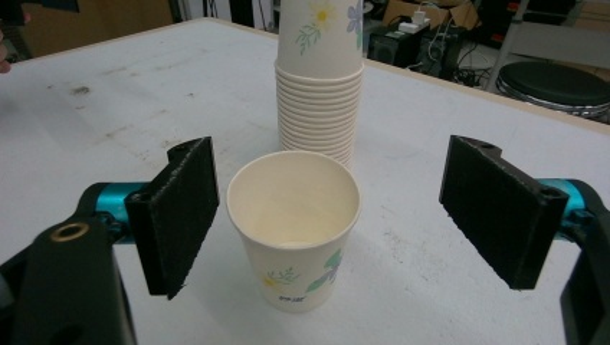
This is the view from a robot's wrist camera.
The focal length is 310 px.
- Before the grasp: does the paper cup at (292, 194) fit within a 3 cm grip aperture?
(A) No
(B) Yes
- A
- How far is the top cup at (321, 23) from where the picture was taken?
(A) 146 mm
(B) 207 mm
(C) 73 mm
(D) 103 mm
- B
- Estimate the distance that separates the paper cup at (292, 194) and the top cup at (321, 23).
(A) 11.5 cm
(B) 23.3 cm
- A
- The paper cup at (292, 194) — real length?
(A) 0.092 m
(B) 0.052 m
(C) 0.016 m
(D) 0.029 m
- A
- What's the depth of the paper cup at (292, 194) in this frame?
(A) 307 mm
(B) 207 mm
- B
